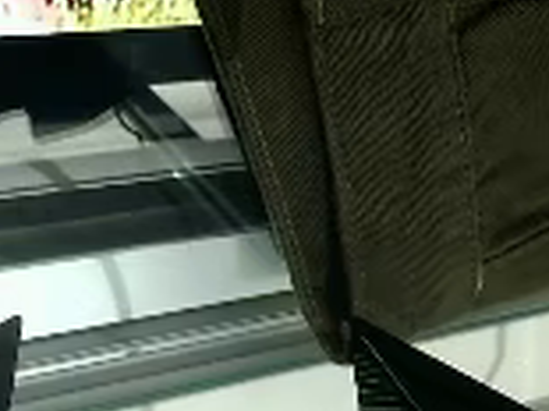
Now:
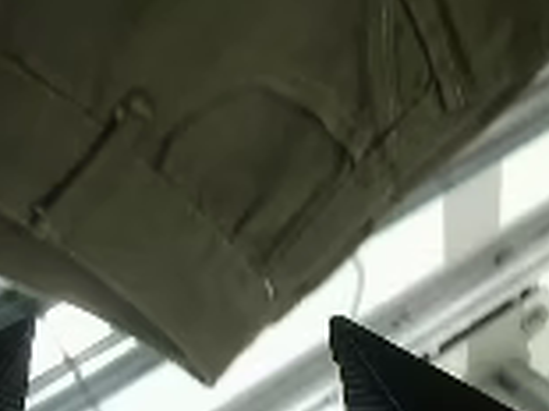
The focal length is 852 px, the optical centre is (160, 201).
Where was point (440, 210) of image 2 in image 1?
out of view
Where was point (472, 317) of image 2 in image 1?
out of view
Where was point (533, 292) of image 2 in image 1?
out of view
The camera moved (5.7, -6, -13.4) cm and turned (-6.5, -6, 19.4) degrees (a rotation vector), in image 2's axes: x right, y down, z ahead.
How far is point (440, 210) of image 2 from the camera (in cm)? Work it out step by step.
In image 1: out of view, so can't triangulate
Depth by eye ≈ 43.0 cm
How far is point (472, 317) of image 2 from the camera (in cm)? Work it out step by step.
In image 1: out of view, so can't triangulate
Depth by eye ≈ 43.6 cm
